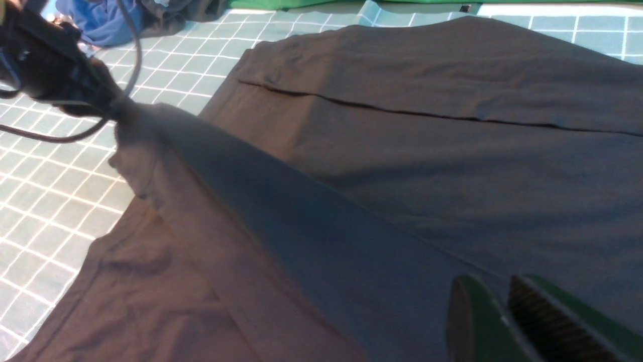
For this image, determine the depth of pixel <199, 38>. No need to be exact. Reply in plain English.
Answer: I'd say 75 cm.
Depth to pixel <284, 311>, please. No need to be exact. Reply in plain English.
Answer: It's about 39 cm away.
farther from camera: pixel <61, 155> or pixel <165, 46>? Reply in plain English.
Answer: Pixel <165, 46> is farther.
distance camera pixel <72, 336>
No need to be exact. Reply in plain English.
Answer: Depth: 44 cm.
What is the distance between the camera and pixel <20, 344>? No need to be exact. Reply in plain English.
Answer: About 46 cm from the camera.
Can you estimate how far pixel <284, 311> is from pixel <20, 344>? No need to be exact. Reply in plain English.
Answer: Somewhere around 29 cm.
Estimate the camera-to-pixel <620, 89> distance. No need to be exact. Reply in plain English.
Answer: 43 cm.
